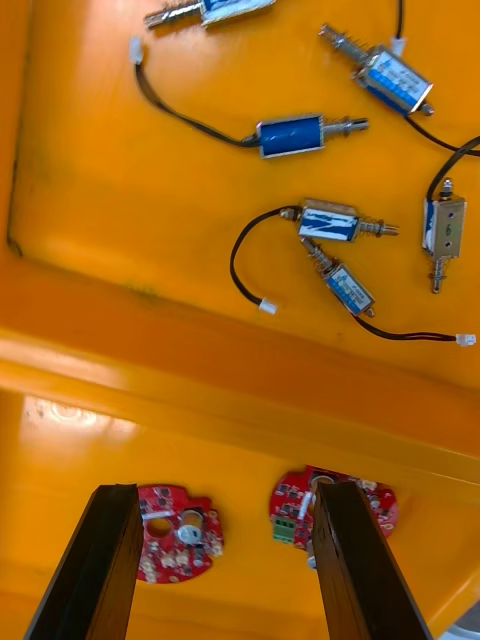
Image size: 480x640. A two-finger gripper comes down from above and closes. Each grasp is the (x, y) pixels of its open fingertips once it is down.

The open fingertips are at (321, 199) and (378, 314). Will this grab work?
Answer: No

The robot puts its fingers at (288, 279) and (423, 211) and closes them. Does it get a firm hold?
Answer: No

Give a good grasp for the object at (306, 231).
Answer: [[320, 307], [362, 195]]

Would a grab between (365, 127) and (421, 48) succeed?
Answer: Yes

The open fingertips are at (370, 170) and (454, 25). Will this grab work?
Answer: Yes

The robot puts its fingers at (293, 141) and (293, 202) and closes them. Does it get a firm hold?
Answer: No

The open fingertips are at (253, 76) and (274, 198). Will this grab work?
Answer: Yes

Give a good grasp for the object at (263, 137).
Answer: [[263, 94], [266, 178]]

